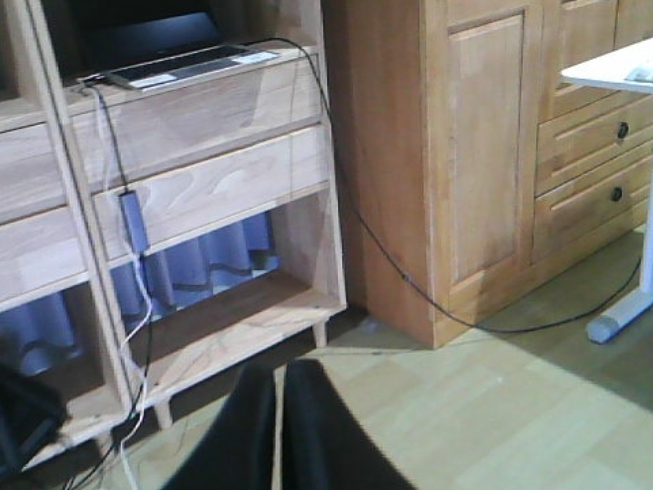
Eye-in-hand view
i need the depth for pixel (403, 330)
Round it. Maybe 1.82m.
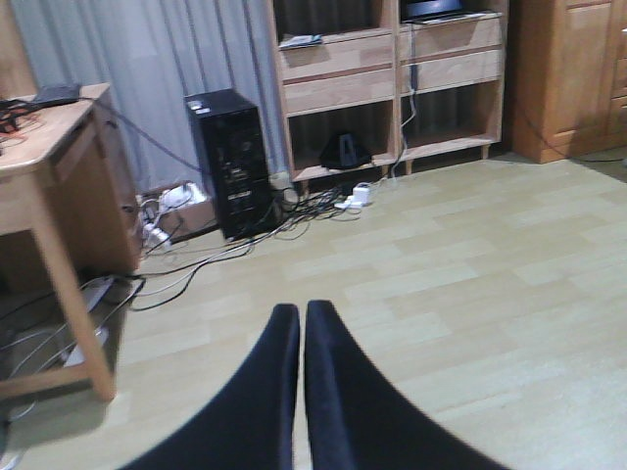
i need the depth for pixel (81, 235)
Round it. Maybe 2.01m.
